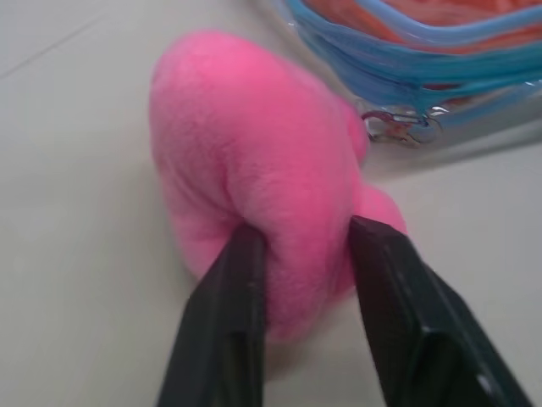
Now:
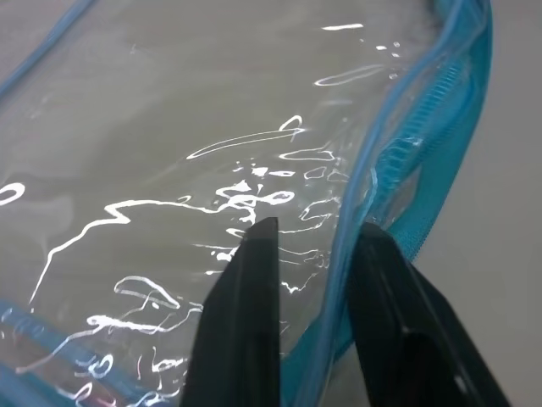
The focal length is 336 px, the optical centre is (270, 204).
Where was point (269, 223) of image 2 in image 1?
moved
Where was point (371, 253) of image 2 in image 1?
on the gripper
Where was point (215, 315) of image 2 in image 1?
on the gripper
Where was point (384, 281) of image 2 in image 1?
on the gripper
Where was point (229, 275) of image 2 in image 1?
on the gripper
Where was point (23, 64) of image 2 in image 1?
out of view
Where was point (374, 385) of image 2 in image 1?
on the gripper
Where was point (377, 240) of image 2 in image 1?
on the gripper
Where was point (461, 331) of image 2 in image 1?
on the gripper
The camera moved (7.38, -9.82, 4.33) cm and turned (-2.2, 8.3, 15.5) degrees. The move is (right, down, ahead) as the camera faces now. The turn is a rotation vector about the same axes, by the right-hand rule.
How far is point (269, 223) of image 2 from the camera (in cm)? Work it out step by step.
Match in image 1: it moved, so can't triangulate
Estimated depth ~ 7.7 cm
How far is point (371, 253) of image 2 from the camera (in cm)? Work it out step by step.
Match in image 1: it moves with the camera, so can't triangulate
Estimated depth ~ 7.1 cm
